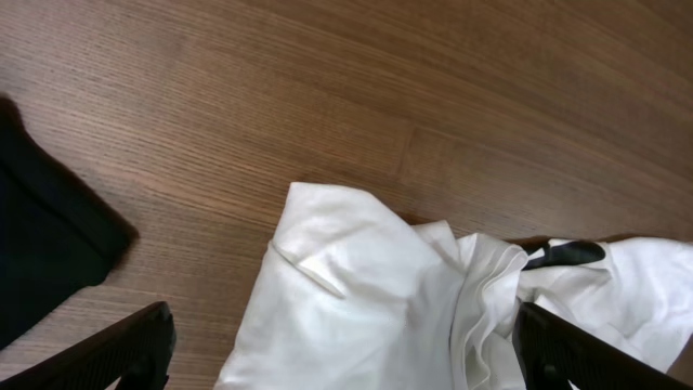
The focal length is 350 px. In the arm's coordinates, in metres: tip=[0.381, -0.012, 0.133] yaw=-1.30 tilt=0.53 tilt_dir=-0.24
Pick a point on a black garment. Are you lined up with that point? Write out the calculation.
Black garment: at (66, 237)
Going straight down, the gripper lands at: (286, 249)
Gap right in the picture ≈ -0.120 m
Gap up in the picture ≈ 0.010 m
Picture right, in the arm's axes = (cos(yaw), sin(yaw)) = (cos(-1.30), sin(-1.30)) = (0.267, -0.964)
Picture up, in the arm's axes = (-sin(yaw), cos(yaw)) = (0.964, 0.267)
Move = gap right × picture right + gap up × picture up = -0.120 × (0.267, -0.964) + 0.010 × (0.964, 0.267) = (-0.022, 0.118) m
New position = tip + move = (0.381, -0.012) + (-0.022, 0.118) = (0.359, 0.106) m
Length of the move = √((-0.022)² + 0.118²) = 0.120 m
Lined up (within 0.02 m)? 0.120 ≥ 0.02, so no
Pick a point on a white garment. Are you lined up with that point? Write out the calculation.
White garment: at (381, 309)
Going straight down, the gripper lands at: (286, 249)
Gap right in the picture ≈ 0.062 m
Gap up in the picture ≈ -0.041 m
Picture right, in the arm's axes = (cos(yaw), sin(yaw)) = (cos(-1.30), sin(-1.30)) = (0.267, -0.964)
Picture up, in the arm's axes = (-sin(yaw), cos(yaw)) = (0.964, 0.267)
Move = gap right × picture right + gap up × picture up = 0.062 × (0.267, -0.964) + (-0.041) × (0.964, 0.267) = (-0.023, -0.071) m
New position = tip + move = (0.381, -0.012) + (-0.023, -0.071) = (0.358, -0.083) m
Length of the move = √((-0.023)² + (-0.071)²) = 0.075 m
Lined up (within 0.02 m)? 0.075 ≥ 0.02, so no
